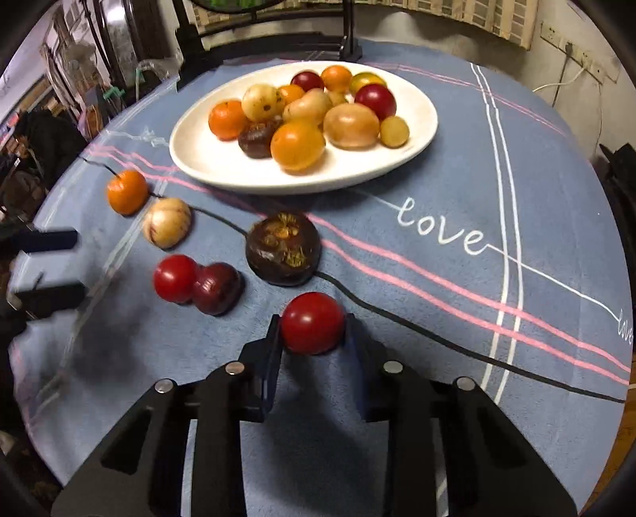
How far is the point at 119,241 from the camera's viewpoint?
7.08 inches

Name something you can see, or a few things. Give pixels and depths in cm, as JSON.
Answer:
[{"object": "red fruit", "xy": [312, 322], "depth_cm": 10.5}, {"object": "plate", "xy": [223, 167], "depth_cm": 19.0}]

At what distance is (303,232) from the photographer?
0.137 m

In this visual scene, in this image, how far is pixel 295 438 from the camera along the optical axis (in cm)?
10.0

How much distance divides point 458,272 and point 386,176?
8.8cm

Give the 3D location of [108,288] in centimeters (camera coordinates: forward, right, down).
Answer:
(15.6, -18.2, 2.6)

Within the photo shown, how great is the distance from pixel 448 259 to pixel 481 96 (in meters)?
0.280

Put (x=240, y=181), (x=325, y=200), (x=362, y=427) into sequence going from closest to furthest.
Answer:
(x=362, y=427), (x=240, y=181), (x=325, y=200)

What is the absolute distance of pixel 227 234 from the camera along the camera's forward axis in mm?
165

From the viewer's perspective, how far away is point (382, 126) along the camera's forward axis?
0.560 feet

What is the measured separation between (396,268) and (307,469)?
0.125 m

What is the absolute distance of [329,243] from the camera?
0.495 ft

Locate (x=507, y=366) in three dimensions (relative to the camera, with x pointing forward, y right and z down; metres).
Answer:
(0.099, 0.113, 0.062)

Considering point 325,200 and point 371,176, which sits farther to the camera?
point 325,200

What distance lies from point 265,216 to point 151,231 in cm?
8.7

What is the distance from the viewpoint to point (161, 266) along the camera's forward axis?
0.429ft

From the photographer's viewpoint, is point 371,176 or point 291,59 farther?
point 291,59

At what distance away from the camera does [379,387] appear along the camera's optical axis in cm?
7.1
